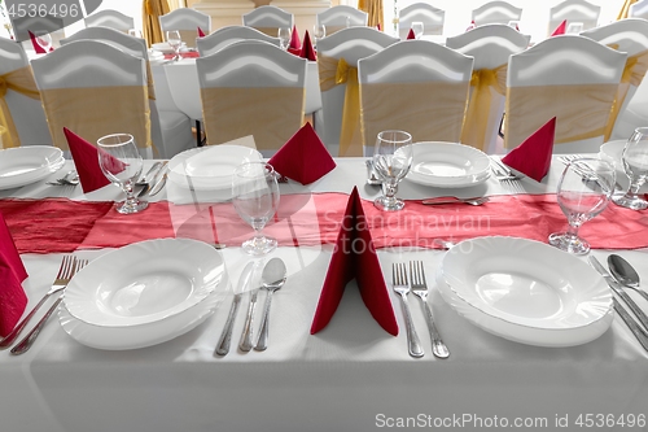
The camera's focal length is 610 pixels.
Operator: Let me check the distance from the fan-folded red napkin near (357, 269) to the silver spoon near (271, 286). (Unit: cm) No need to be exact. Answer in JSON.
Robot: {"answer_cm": 13}
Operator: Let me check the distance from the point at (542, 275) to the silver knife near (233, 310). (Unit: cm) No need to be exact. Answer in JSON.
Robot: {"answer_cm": 44}
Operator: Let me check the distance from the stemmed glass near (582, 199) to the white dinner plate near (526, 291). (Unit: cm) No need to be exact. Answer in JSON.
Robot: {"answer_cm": 22}
